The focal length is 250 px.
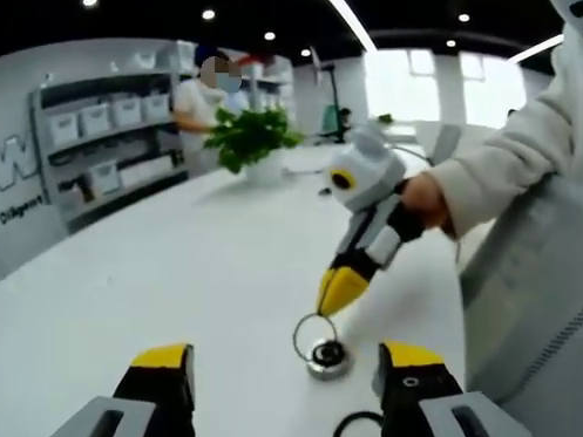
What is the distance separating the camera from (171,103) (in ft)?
7.189

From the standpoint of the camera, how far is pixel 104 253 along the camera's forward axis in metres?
0.520

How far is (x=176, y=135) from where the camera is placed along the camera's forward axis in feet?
8.535

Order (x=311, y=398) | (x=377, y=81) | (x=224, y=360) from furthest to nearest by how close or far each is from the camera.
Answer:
1. (x=377, y=81)
2. (x=224, y=360)
3. (x=311, y=398)

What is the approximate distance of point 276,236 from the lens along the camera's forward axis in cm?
50.0

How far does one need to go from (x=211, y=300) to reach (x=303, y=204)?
39.4cm

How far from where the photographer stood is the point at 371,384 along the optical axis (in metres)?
0.183

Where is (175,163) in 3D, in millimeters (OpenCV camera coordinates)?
(-1328, -649, 2614)

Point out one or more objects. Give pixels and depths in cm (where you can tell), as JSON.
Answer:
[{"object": "wheel", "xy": [327, 360], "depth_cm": 20.0}, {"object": "loose ring", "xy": [358, 435]}, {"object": "lifted ring", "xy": [312, 330]}]

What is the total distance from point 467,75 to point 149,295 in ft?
17.755

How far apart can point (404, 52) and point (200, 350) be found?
5316 millimetres

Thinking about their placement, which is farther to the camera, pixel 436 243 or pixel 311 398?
pixel 436 243

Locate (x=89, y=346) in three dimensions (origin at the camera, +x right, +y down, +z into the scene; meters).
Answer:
(-0.283, 0.176, 0.230)

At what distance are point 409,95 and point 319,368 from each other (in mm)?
5011

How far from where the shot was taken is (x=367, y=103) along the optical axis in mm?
4391

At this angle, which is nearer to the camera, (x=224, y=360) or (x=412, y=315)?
(x=224, y=360)

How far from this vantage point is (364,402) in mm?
166

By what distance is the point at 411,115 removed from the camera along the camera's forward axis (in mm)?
4069
